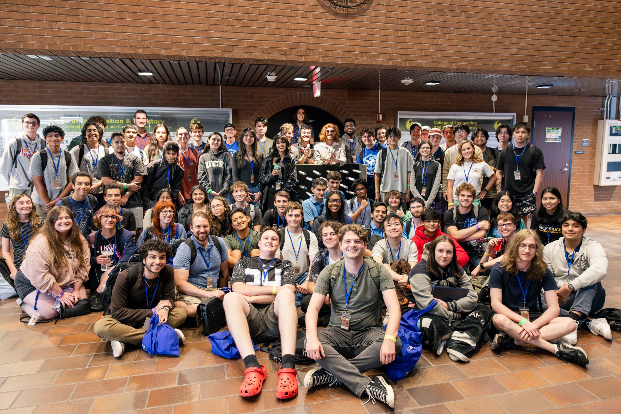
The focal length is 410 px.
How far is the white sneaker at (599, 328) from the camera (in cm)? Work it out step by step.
Edge pixels: (588, 327), (610, 327)
Physical span across the view ≈ 20.5 cm
Apparent span = 610 - 588 = 22 px
Depth = focal length × physical span / apparent span = 410 × 20.5 / 22 = 382.0 cm
